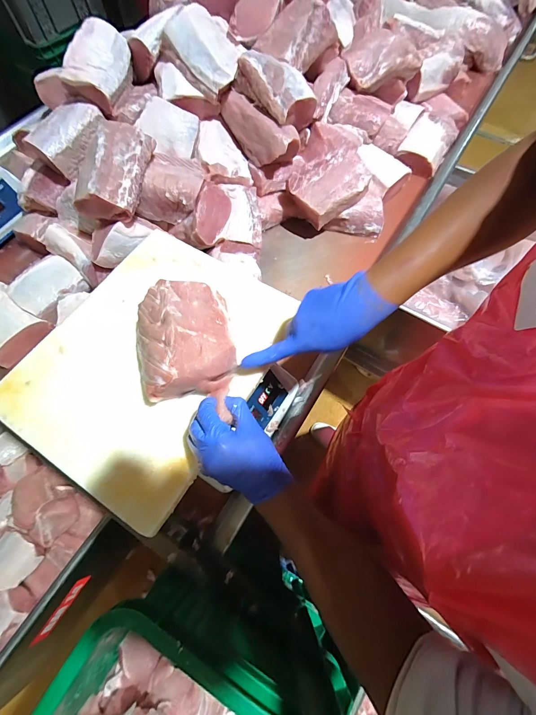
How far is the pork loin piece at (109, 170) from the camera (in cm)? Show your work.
Opposite edges: (126, 123), (97, 220)
True size ≈ 19.3 cm
Apparent size = √((126 − 97)² + (220 − 123)²) = 101 px
Focal length ≈ 310 px
Distance from the camera = focal length × true size ÷ apparent size = 310 × 19.3 ÷ 101 = 59.2 cm
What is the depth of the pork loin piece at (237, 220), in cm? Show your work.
Opposite edges: (236, 184), (236, 242)
True size ≈ 13.0 cm
Apparent size = 242 − 184 = 58 px
Distance from the camera = focal length × true size ÷ apparent size = 310 × 13.0 ÷ 58 = 69.5 cm
